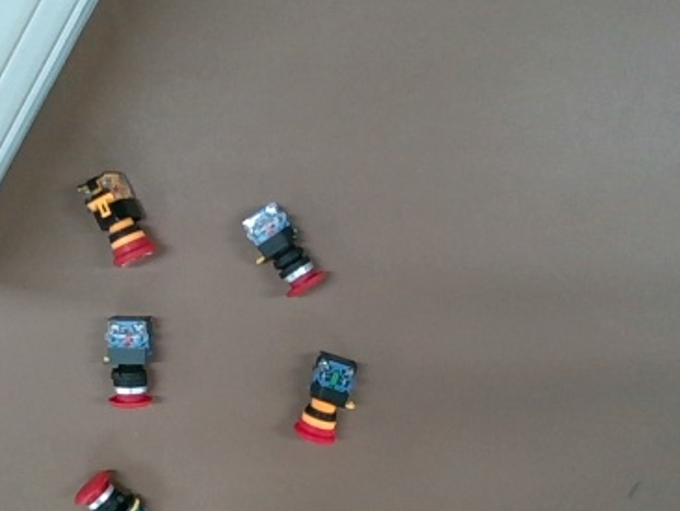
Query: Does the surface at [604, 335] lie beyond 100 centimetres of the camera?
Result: no
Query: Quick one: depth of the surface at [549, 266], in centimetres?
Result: 64.7 centimetres
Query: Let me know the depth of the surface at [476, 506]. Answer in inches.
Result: 26.1 inches
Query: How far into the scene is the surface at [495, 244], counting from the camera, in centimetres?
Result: 64.2 centimetres
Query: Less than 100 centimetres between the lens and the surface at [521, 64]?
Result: yes
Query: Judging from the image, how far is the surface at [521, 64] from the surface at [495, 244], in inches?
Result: 6.0 inches
